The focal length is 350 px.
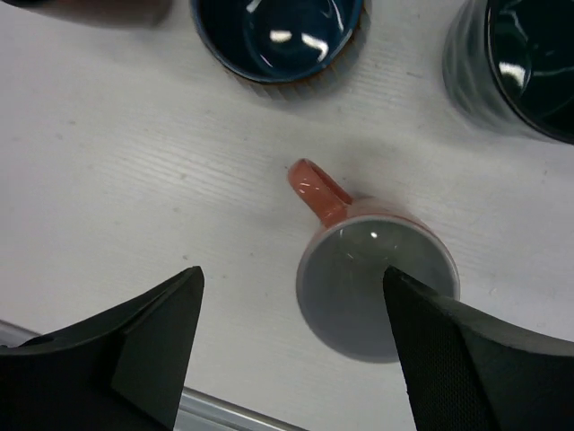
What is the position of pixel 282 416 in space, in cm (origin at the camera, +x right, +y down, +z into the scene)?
(-1.0, 15.7, 28.2)

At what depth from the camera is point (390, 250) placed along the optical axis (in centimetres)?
15.1

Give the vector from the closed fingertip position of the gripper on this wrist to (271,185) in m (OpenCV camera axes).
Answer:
(-0.014, -0.041, 0.083)

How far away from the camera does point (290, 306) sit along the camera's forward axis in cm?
25.4

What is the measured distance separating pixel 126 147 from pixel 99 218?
5.9cm

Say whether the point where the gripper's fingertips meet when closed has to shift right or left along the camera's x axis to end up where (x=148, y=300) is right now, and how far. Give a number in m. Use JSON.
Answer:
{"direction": "left", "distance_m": 0.041}

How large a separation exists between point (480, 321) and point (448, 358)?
0.012 meters

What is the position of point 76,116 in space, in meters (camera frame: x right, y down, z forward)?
(-0.150, -0.072, 0.241)

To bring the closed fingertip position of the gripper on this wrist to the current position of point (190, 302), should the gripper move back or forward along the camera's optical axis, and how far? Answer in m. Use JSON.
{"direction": "back", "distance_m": 0.020}

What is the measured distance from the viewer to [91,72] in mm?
231

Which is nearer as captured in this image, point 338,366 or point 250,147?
point 250,147

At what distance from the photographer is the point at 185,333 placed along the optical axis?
12.3cm

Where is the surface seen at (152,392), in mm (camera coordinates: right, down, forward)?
(-38, 47, 95)

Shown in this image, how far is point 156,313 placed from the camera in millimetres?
97

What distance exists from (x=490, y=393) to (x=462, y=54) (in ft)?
0.477

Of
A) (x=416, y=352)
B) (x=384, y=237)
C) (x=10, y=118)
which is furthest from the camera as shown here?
(x=10, y=118)

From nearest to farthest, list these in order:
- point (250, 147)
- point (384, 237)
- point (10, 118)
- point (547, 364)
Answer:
point (547, 364) → point (384, 237) → point (250, 147) → point (10, 118)

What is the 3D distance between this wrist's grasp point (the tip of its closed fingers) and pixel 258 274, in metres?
0.106

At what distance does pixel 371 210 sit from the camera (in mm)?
149

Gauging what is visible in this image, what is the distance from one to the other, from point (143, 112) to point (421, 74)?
176mm

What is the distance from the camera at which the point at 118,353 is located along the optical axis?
3.03 inches

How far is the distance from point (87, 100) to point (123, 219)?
84 mm

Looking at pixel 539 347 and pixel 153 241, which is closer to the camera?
pixel 539 347

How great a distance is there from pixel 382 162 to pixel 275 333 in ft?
0.476

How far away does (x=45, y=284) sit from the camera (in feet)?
0.931

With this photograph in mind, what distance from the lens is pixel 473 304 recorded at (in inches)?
9.14

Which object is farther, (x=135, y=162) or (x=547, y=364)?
(x=135, y=162)
